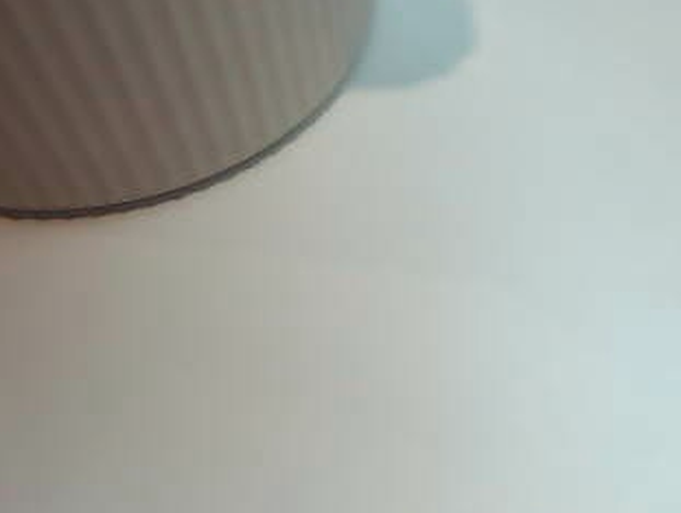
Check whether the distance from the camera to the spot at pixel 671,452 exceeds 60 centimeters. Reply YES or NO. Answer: NO
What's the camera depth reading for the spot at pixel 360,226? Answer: 30.8 centimeters, roughly.
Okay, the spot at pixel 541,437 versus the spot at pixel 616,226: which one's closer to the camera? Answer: The spot at pixel 541,437 is in front.
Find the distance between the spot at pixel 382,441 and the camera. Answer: Somewhere near 26.0 centimeters.
